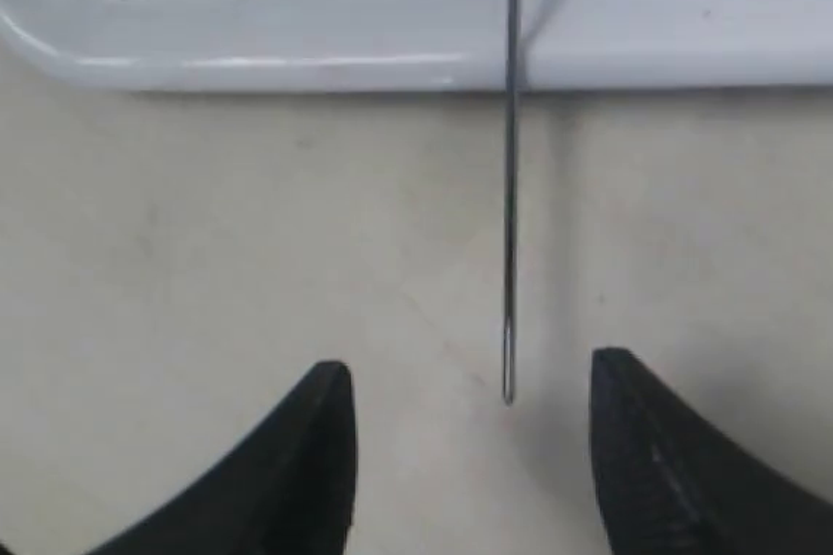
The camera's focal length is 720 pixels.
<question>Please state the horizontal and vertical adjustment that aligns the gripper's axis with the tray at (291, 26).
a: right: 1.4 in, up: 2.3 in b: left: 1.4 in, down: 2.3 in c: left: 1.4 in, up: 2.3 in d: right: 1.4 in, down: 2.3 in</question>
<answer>c</answer>
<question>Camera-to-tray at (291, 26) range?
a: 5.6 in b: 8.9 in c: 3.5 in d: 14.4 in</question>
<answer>a</answer>
